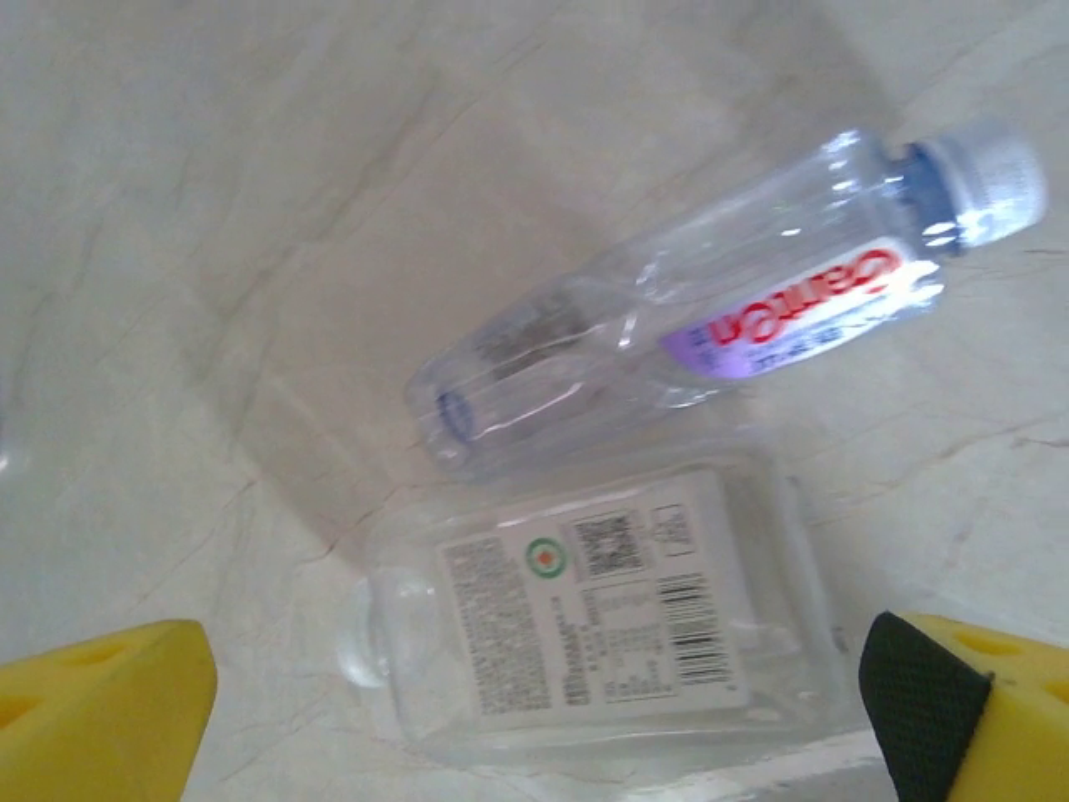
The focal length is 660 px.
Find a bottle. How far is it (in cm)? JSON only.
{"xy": [780, 271], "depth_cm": 17.0}
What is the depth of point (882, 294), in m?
0.17
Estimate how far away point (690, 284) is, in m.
0.18
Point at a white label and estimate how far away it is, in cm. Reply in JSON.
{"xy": [588, 609], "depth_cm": 19.1}
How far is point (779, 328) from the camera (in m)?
0.17
